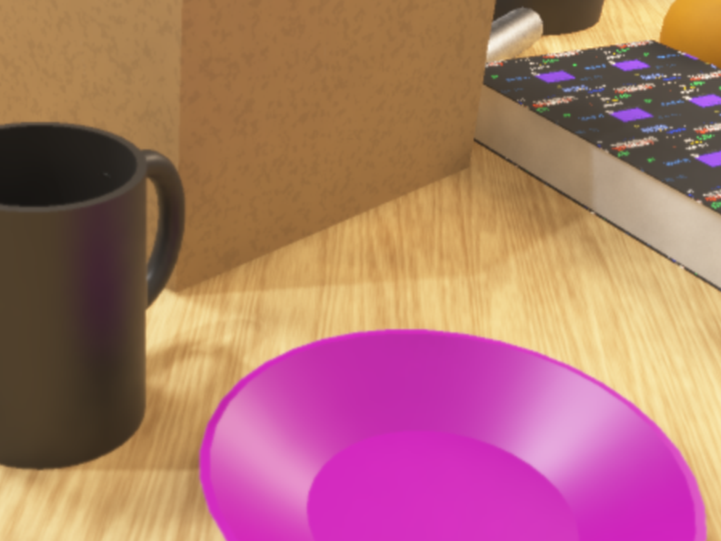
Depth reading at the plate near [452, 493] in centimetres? 36.4
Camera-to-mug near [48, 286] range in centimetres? 32.8
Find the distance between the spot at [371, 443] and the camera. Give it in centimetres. 38.2
